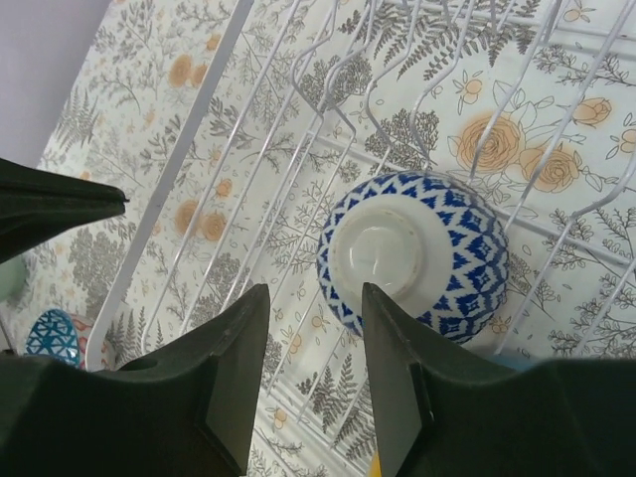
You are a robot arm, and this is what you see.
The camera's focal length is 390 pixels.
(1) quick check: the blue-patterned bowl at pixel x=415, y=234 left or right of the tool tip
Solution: right
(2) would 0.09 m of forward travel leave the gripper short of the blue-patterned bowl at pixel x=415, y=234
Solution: no
